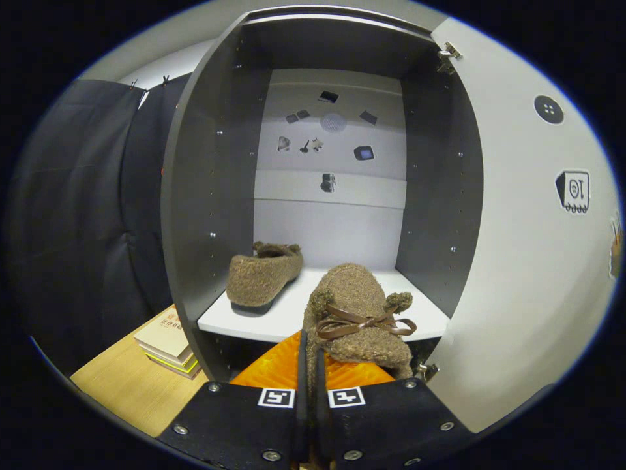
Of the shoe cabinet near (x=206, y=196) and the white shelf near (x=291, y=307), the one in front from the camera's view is the shoe cabinet.
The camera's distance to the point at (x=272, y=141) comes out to 17 inches.
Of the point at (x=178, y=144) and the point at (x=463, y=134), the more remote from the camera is the point at (x=463, y=134).
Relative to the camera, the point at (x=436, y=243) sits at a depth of 12 inches.
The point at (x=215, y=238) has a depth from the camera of 11 inches.
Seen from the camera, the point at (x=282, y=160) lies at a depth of 17 inches.
